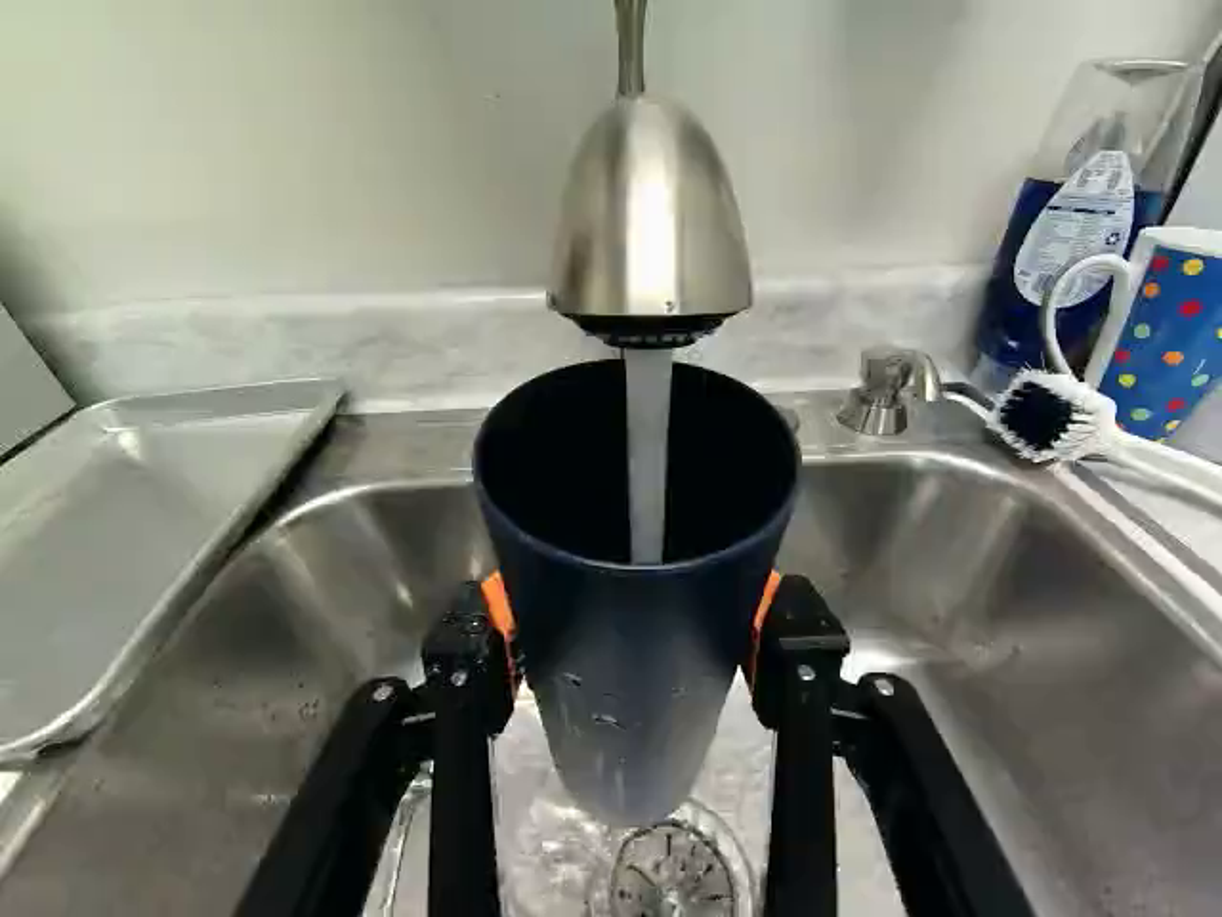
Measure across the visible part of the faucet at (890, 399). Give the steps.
Actual size: about 6.8 cm
Endpoints: (876, 435), (911, 350)
Size in pixels = sqrt((911 - 876)^2 + (435 - 350)^2) = 92 px
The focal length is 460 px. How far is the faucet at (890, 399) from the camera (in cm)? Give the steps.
Depth = focal length * actual size / size in pixels = 460 * 6.8 / 92 = 34.0 cm
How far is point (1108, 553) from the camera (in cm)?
26.6
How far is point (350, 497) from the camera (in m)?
0.330
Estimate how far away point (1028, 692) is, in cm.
31.4
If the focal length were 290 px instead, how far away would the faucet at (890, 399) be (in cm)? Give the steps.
Depth = focal length * actual size / size in pixels = 290 * 6.8 / 92 = 21.4 cm
